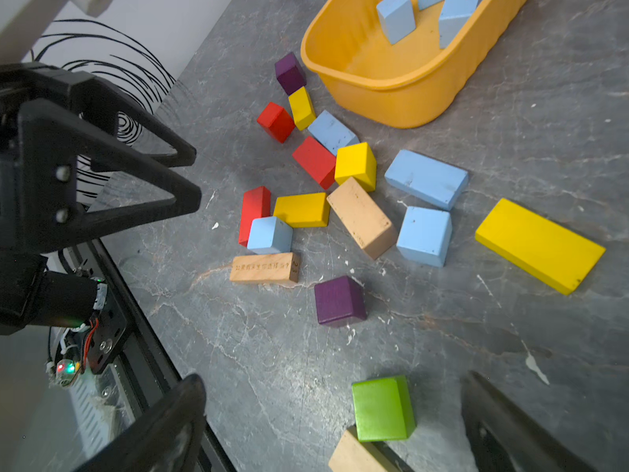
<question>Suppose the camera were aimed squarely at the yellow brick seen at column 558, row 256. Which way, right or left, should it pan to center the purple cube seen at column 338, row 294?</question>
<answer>left</answer>
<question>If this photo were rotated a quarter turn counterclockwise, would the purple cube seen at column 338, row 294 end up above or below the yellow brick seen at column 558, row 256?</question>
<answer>below</answer>
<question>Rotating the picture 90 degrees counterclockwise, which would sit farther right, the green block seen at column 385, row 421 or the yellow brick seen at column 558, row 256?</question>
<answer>the green block</answer>
